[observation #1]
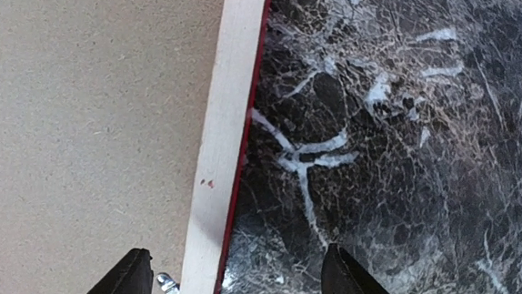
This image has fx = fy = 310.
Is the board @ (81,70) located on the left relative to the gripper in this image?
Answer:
Yep
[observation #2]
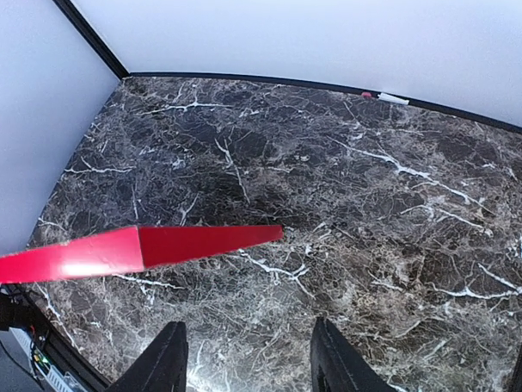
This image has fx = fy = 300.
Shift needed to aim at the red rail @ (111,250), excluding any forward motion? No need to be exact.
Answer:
3 in to the left, then 0 in up
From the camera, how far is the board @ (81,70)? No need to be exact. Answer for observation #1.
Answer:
~5 in
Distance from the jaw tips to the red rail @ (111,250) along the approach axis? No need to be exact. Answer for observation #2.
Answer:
~2 in
